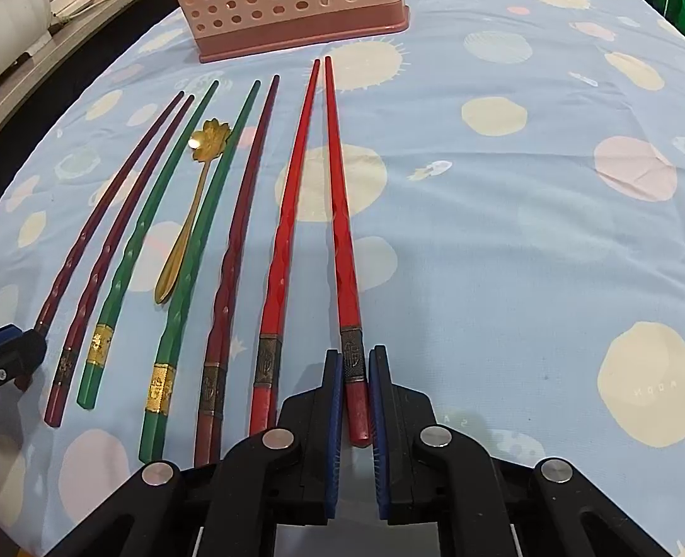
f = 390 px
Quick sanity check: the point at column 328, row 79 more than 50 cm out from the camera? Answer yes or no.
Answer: no
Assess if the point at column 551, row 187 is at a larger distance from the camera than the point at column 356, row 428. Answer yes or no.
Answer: yes
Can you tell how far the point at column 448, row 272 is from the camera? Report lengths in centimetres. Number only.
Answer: 14.1
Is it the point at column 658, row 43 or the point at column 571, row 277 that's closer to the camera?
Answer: point at column 571, row 277
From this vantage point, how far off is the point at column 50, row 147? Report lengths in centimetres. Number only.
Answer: 29.4
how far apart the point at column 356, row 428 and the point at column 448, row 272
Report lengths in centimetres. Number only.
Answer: 6.5
